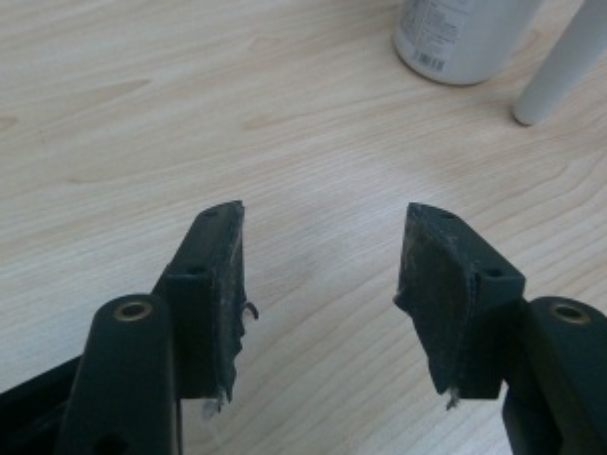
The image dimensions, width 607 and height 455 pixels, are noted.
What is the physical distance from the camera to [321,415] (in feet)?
0.543

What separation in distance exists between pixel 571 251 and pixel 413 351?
9.7 centimetres

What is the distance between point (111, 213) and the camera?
0.648 feet

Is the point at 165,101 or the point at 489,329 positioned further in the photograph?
the point at 165,101

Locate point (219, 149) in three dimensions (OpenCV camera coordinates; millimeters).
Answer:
(-43, -40, 221)

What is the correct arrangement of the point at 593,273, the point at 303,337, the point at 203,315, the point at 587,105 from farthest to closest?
the point at 587,105
the point at 593,273
the point at 303,337
the point at 203,315

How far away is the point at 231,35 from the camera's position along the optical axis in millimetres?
263

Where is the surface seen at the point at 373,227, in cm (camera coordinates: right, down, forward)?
(3.3, 0.0, 20.8)

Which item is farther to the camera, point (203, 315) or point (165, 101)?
point (165, 101)

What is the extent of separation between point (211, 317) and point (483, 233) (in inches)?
6.74

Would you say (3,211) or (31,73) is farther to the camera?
(31,73)

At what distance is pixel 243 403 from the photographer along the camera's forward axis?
164 millimetres

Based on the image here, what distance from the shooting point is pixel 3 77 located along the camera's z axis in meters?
0.230

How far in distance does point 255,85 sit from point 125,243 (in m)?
0.116

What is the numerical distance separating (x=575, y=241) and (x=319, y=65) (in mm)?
166

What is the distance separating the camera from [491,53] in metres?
0.238

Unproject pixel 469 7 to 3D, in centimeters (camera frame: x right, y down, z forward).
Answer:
(8.1, -10.8, 21.4)

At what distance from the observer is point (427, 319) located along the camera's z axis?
9.5 cm

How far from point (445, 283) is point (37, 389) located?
0.073 metres

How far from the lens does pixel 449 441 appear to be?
166 mm

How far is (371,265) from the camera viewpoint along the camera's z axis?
19.8 cm

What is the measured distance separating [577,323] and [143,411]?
65 millimetres

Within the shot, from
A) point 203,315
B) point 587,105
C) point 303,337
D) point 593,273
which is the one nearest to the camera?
point 203,315
